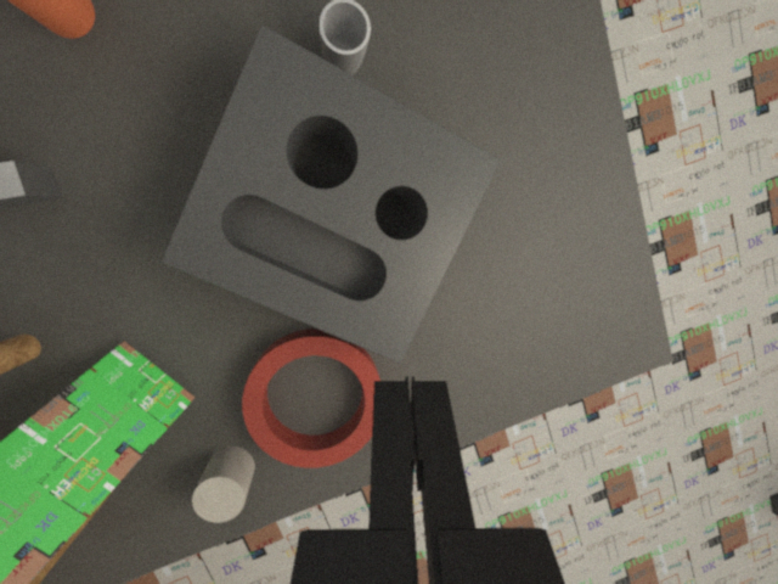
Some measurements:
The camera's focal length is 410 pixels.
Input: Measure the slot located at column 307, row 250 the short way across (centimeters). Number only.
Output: 3.4
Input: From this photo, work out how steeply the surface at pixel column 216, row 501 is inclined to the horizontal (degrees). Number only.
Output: 0
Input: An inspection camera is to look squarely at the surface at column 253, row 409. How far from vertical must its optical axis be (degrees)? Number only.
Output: 0
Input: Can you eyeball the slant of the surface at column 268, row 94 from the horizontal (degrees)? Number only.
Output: 0
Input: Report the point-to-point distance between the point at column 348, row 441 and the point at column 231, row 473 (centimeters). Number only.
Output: 8.6
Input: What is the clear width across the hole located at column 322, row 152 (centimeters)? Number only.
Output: 4.2
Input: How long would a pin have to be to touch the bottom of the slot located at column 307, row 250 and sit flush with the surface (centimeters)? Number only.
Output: 2.8
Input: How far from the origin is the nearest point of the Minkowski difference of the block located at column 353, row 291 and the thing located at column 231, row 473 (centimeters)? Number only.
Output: 13.0
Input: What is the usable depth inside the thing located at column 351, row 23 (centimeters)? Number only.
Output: 4.3
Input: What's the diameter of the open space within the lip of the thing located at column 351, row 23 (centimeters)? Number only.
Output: 2.6
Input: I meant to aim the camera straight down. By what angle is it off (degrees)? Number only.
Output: 13
